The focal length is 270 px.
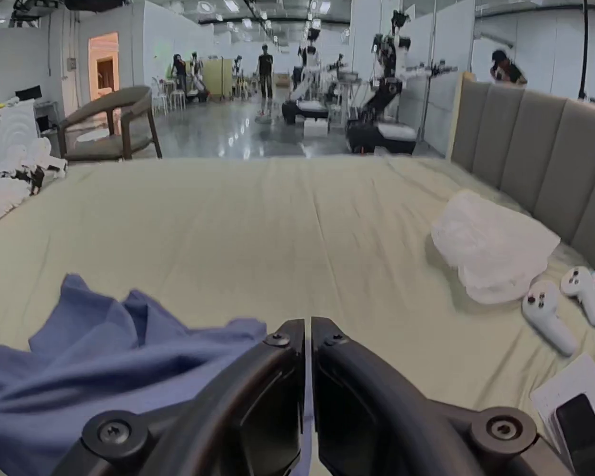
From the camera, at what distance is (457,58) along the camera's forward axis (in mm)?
1962

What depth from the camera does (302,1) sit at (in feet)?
18.364

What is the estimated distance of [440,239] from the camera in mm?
449

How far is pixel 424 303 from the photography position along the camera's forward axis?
37.2 cm

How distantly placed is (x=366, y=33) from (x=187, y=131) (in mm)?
4165

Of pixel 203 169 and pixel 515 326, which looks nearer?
pixel 515 326

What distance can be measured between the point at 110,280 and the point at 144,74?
7168mm

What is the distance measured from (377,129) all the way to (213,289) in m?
2.359

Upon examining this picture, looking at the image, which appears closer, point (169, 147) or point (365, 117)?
point (365, 117)

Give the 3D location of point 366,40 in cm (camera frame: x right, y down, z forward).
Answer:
(142.7, -410.0, 450.4)

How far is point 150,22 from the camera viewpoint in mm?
4632

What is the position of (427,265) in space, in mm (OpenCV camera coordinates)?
(228, 54, 441)

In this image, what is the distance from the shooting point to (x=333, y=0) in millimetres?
5352

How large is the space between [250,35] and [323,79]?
4383 millimetres

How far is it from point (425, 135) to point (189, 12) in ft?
24.001

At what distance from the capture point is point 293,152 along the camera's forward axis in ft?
8.853

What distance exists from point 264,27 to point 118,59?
13.345 ft

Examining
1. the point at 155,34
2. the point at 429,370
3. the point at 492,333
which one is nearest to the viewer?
the point at 429,370

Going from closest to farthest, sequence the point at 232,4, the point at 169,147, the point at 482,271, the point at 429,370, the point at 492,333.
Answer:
the point at 429,370 < the point at 492,333 < the point at 482,271 < the point at 169,147 < the point at 232,4

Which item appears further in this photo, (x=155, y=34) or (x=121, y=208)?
(x=155, y=34)

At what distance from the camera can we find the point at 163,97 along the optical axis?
199.05 inches

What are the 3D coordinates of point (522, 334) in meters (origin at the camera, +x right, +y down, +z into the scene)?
(0.328, 0.158, 0.295)

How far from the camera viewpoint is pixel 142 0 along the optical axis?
437.4cm
